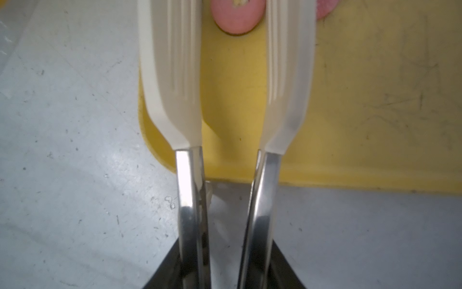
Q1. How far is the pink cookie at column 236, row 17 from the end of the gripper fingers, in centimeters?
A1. 11.7 cm.

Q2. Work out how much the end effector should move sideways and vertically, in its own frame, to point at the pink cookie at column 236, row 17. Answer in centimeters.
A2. Right: 0.5 cm, up: 10.7 cm.

